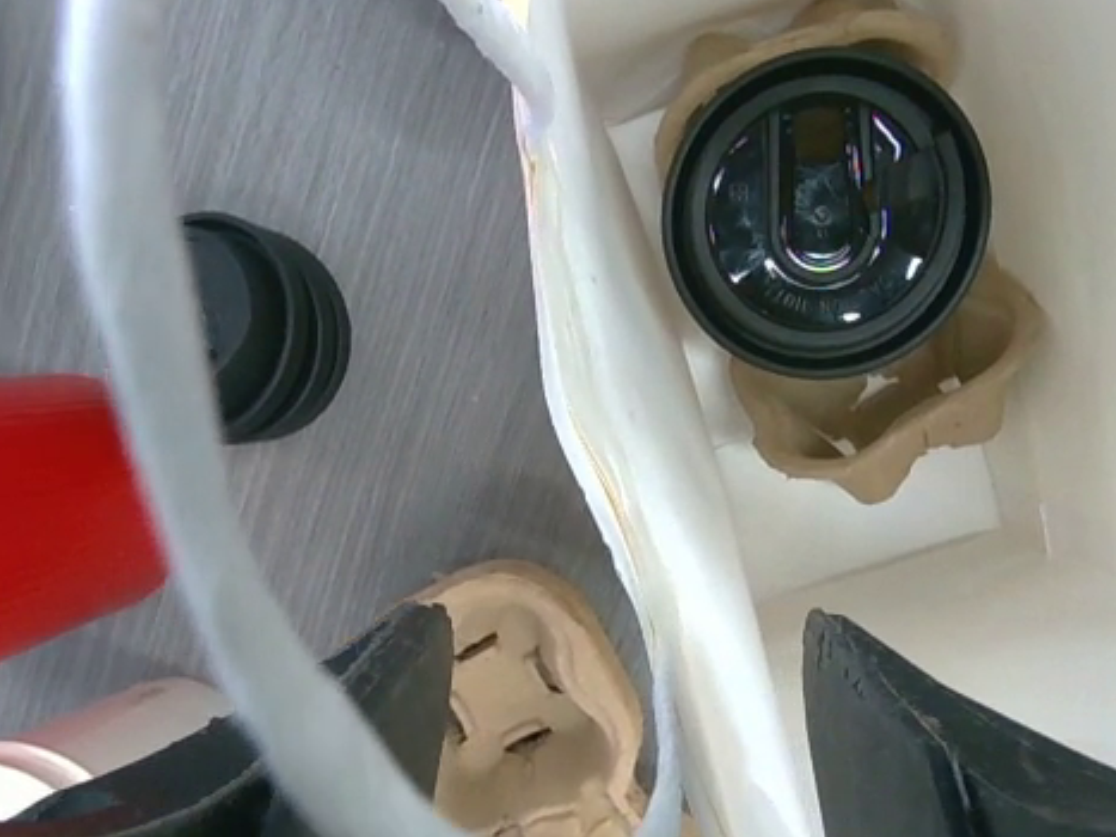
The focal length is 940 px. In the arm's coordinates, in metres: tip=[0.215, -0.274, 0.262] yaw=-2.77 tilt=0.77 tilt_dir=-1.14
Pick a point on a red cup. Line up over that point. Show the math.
Red cup: at (13, 515)
Going straight down, the gripper lands at: (663, 488)
Offset right in the image ≈ -0.204 m
Offset up in the image ≈ -0.001 m
Image right, in the arm's axes = (cos(yaw), sin(yaw)) = (cos(-2.77), sin(-2.77)) = (-0.932, -0.363)
Image up, in the arm's axes = (-sin(yaw), cos(yaw)) = (0.363, -0.932)
Move = offset right * image right + offset up * image up = -0.204 * (-0.932, -0.363) + (-0.001) * (0.363, -0.932) = (0.190, 0.075) m
Goal = tip + move = (0.215, -0.274) + (0.190, 0.075) = (0.405, -0.199) m
Distance to move = sqrt(0.190^2 + 0.075^2) = 0.204 m
Already lined up (within 0.02 m)? 0.204 >= 0.02, so no
